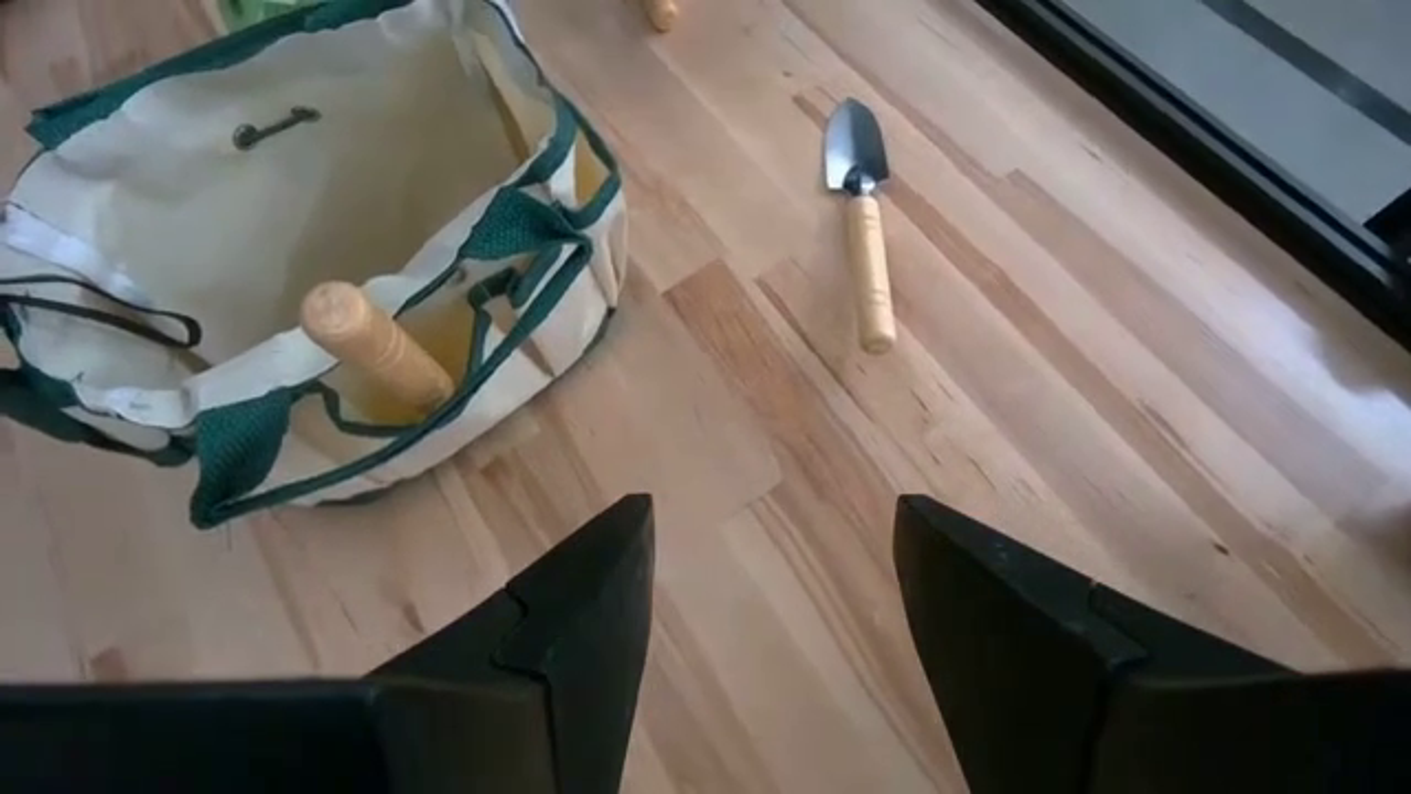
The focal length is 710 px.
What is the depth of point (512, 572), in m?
0.324
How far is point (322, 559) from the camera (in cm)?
33.1
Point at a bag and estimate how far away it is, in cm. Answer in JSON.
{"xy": [356, 146], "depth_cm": 30.3}
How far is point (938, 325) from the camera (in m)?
0.361
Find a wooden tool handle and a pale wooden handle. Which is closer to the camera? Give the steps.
Wooden tool handle: pixel (349, 327), depth ≈ 17.1 cm
Pale wooden handle: pixel (865, 212), depth ≈ 37.7 cm
Depths: 17.1 < 37.7
Answer: wooden tool handle
